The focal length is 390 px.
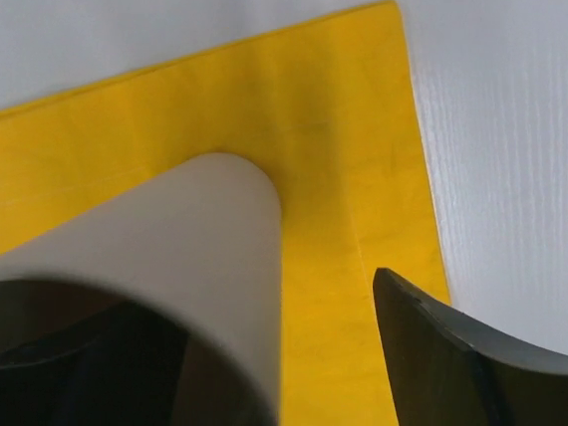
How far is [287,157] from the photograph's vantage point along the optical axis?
19.7 cm

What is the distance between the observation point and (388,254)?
0.209m

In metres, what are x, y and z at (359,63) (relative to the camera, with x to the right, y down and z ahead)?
(0.035, -0.070, 0.182)

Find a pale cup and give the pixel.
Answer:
(173, 250)

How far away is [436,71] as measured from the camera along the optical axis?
182 mm

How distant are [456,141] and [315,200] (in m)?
0.076

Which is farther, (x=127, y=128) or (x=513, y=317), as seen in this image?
(x=513, y=317)

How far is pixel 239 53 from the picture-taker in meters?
0.184

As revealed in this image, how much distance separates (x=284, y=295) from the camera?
220mm

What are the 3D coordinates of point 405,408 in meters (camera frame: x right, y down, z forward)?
(0.035, 0.057, 0.110)

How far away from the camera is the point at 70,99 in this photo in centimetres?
19.4

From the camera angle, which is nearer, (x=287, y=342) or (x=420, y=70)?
(x=420, y=70)

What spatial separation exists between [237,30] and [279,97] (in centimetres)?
3.5

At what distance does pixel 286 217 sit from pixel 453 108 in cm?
9.8

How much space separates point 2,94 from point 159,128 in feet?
0.262

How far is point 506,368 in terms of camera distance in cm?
6.1

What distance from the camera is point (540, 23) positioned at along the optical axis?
17.3 centimetres
